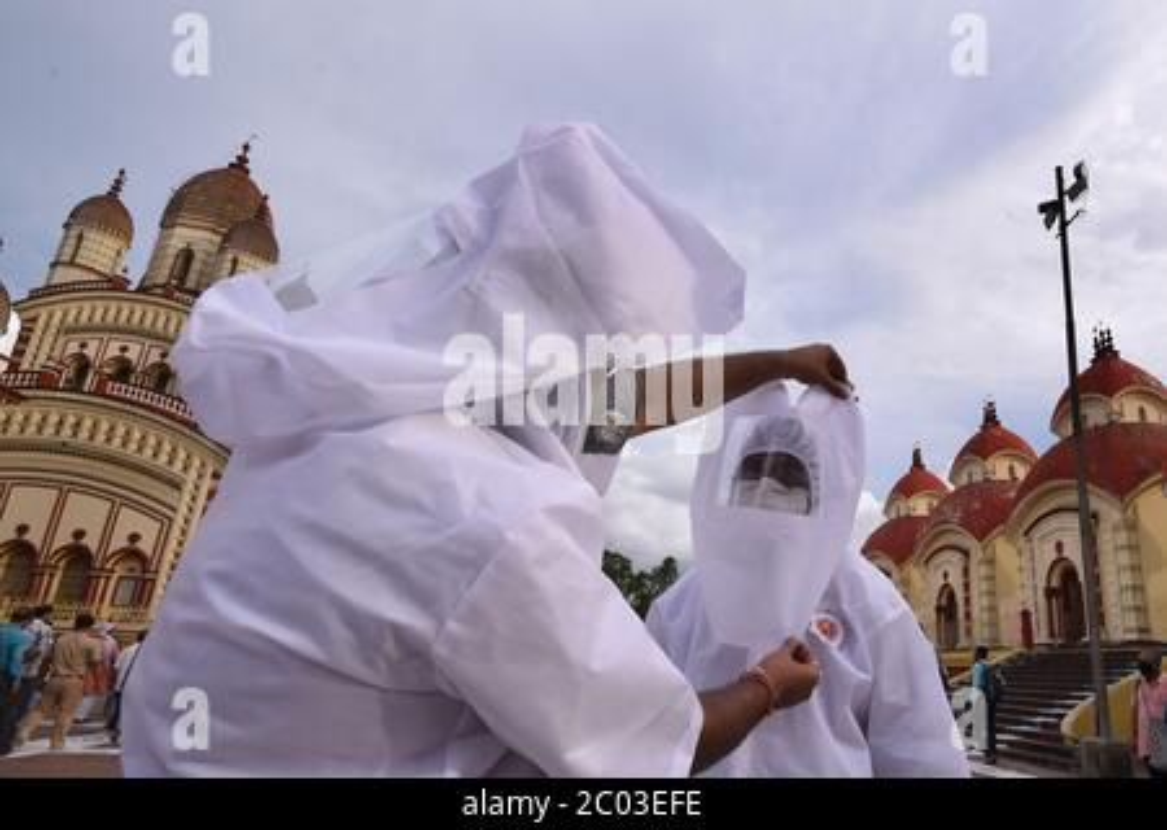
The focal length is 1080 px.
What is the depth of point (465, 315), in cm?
163.8
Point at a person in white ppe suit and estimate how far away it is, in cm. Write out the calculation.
Location: (439, 509)
Opposite edges: (299, 774), (615, 151)
Apparent size = sqrt((615 - 299)**2 + (774 - 151)**2) = 699 px
Real size ~ 94.8 cm
Distance = focal length * real size / apparent size = 1080 * 94.8 / 699 = 146.5 cm
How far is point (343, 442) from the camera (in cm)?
149.0
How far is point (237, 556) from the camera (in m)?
1.47
